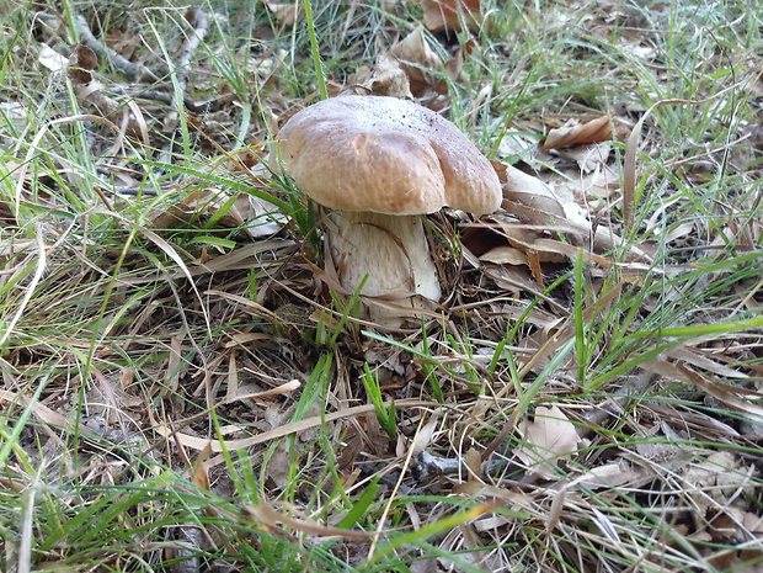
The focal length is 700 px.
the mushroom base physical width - 54 mm
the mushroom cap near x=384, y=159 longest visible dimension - 108 mm
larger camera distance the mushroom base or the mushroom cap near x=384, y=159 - the mushroom base
